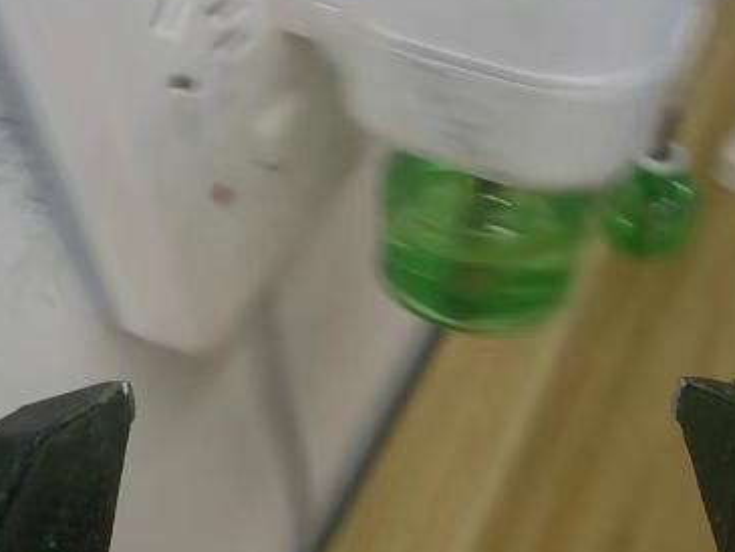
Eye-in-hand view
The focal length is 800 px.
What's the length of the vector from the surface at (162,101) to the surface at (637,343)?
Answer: Approximately 0.304 metres.
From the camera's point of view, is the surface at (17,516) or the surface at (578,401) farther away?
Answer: The surface at (578,401) is deeper.
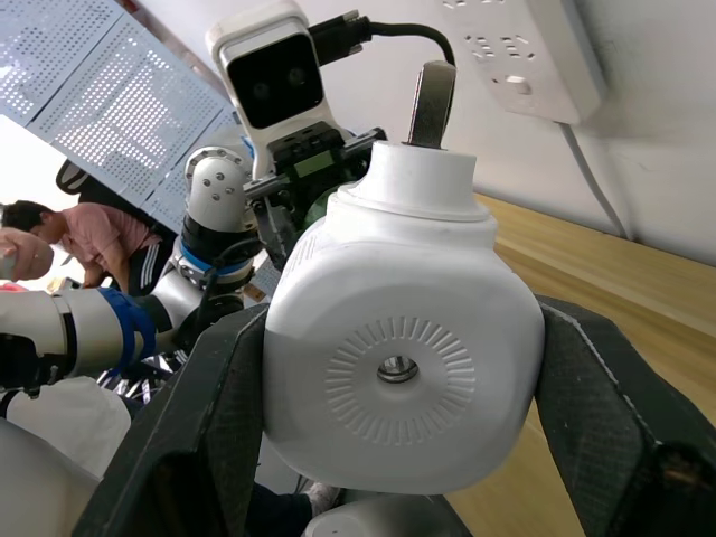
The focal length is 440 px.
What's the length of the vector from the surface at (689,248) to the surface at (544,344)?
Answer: Approximately 0.348 metres.
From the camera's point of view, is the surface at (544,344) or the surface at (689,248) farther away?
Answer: The surface at (689,248) is deeper.
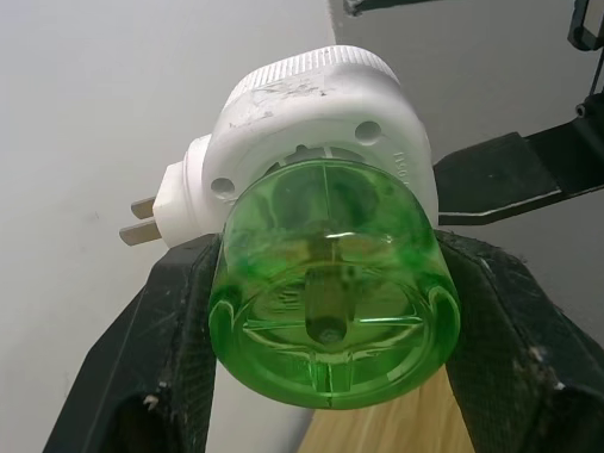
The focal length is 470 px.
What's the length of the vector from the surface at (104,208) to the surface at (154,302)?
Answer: Approximately 0.172 metres.
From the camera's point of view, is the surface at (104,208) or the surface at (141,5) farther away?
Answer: The surface at (141,5) is deeper.
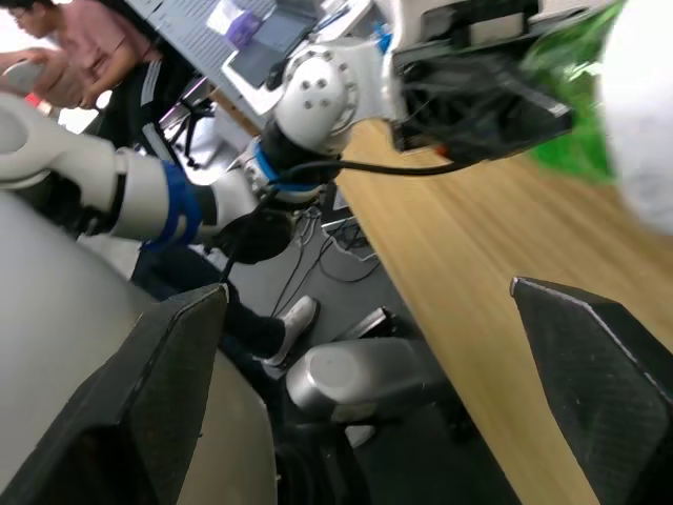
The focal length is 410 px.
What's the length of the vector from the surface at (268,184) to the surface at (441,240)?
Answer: Approximately 0.215 metres.
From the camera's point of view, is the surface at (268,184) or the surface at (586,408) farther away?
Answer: The surface at (268,184) is deeper.
